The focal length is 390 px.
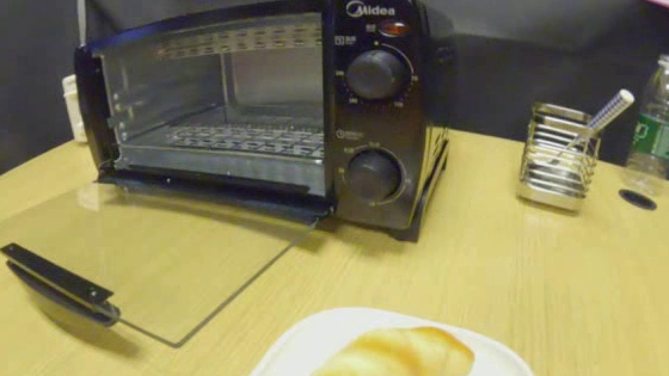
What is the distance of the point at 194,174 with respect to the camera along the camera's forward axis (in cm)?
34.9

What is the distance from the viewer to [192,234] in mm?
312

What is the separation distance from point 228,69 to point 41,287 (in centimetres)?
42.1

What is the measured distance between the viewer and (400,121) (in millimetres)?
245

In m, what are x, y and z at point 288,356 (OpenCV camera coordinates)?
(-0.023, 0.093, 0.170)

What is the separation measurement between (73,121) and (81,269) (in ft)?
1.74

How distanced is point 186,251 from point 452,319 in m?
0.21

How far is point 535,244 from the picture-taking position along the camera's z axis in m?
0.28

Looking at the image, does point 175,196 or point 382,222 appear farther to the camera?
point 175,196

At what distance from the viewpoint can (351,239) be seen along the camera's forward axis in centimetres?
29.2

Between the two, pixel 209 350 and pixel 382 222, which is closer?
pixel 209 350

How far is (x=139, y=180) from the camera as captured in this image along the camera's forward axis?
1.194ft

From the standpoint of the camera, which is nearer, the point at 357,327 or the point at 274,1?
the point at 357,327

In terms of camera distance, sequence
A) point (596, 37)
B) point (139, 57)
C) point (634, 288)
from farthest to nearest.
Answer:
1. point (596, 37)
2. point (139, 57)
3. point (634, 288)

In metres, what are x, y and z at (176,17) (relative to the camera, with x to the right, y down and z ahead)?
(-0.127, -0.170, 0.269)

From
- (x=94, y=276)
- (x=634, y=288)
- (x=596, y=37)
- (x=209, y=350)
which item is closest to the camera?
(x=209, y=350)

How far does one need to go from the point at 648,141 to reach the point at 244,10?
48.5cm

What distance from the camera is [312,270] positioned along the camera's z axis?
25.6 centimetres

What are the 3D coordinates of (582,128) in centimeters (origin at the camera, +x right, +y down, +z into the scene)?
(24.2, -8.2, 32.0)

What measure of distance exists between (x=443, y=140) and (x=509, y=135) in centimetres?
38.2

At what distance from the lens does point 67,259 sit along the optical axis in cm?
27.9

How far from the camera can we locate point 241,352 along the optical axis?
0.601ft

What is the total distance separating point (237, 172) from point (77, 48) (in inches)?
9.75
